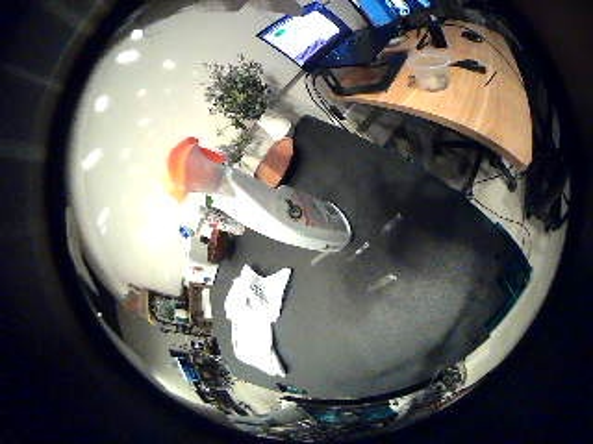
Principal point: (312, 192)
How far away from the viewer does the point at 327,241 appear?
0.615 ft

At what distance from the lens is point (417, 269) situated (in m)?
0.151

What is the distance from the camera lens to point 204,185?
0.325ft

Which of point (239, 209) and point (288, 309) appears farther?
point (288, 309)

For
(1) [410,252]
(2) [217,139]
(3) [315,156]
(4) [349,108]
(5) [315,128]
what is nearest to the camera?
(1) [410,252]

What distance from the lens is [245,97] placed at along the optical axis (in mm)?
381

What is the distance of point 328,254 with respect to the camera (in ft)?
0.836

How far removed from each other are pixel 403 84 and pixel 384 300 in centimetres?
54.0

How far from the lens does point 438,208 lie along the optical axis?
165mm

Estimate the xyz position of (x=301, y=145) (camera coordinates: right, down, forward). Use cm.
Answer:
(-5.6, -16.0, 50.7)

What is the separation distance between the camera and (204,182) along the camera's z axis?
0.323ft

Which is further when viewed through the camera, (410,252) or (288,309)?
(288,309)

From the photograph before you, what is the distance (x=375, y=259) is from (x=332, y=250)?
72mm

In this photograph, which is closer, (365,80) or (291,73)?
(365,80)

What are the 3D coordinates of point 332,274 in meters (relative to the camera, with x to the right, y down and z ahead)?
(0.030, 0.161, 0.231)

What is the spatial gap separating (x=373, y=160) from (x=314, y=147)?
22.0cm

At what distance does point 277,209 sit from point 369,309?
0.210 meters

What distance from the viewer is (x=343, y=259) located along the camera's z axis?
0.759ft

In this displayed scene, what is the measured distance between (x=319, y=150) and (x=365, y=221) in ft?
0.846

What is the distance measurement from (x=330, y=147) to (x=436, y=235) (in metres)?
0.324

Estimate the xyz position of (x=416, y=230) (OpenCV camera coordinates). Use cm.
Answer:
(15.0, 6.4, 17.6)

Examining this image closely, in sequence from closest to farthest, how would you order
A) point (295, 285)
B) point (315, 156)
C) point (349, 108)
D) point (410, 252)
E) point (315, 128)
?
point (410, 252) → point (295, 285) → point (315, 156) → point (315, 128) → point (349, 108)

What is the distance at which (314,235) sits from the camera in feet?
0.554
